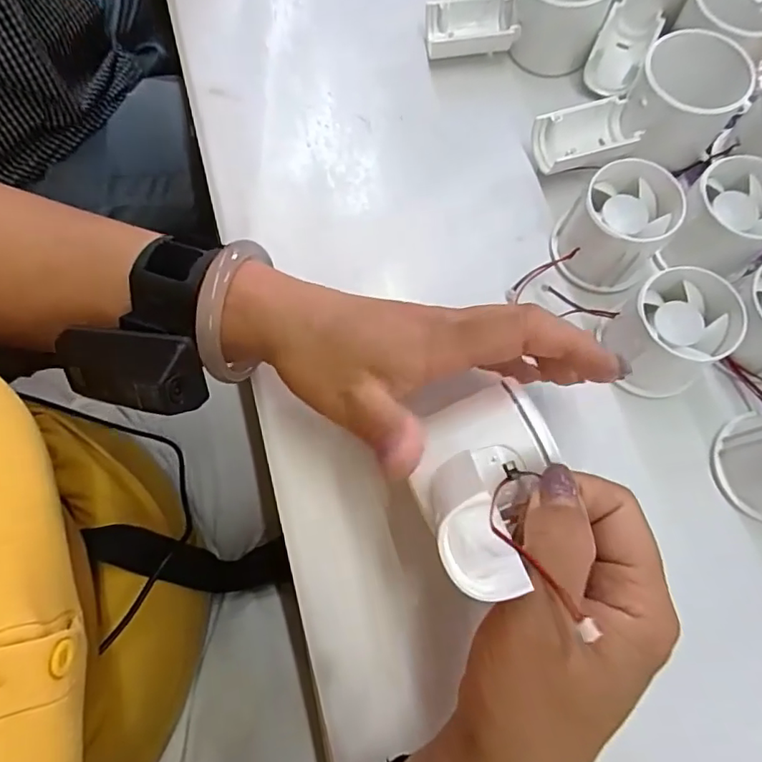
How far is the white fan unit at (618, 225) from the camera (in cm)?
30.5
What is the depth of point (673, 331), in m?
0.261
